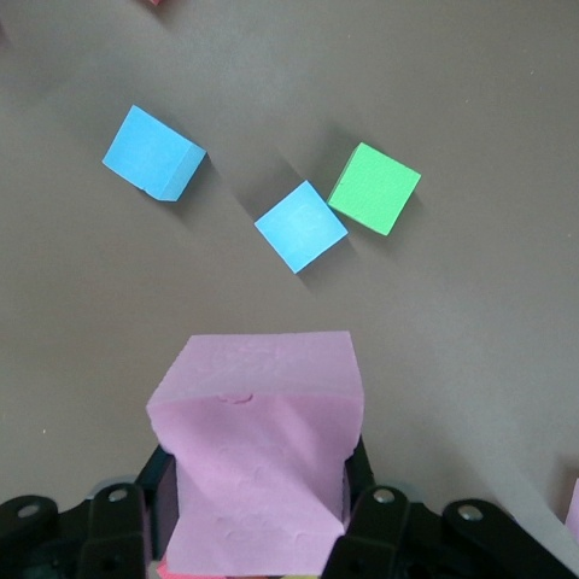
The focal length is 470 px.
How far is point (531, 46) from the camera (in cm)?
43.7
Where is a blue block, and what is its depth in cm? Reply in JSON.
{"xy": [150, 156], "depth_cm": 41.2}
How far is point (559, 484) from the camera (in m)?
0.522
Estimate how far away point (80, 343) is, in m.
0.511
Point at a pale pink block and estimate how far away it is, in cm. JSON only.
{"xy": [257, 415], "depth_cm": 13.1}
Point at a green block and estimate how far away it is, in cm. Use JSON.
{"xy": [375, 186], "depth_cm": 40.7}
